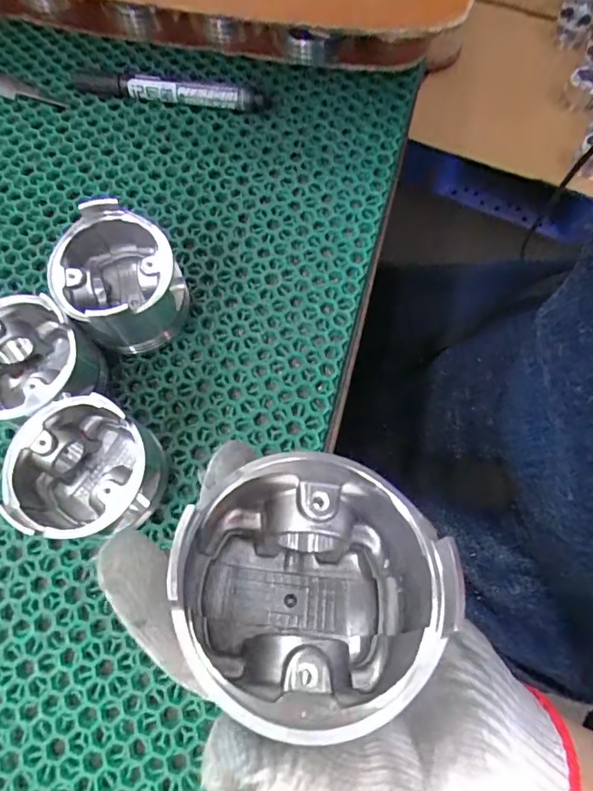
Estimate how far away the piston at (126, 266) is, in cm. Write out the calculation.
Edges: (58, 240), (185, 320)
True span across the view: about 9.0 cm
Span in pixels = sqrt((185 - 58)^2 + (320 - 240)^2) = 150 px
Focal length: about 490 px
Distance = focal length * true span / span in pixels = 490 * 9.0 / 150 = 29.4 cm
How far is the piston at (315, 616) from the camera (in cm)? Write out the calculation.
Edges: (166, 593), (464, 593)
True span across the view: about 8.8 cm
Span in pixels = 464 - 166 = 298 px
Distance = focal length * true span / span in pixels = 490 * 8.8 / 298 = 14.5 cm
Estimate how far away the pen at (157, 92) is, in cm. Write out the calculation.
Edges: (72, 80), (267, 100)
True span across the view: about 14.8 cm
Span in pixels = sqrt((267 - 72)^2 + (100 - 80)^2) = 196 px
Distance = focal length * true span / span in pixels = 490 * 14.8 / 196 = 37.0 cm
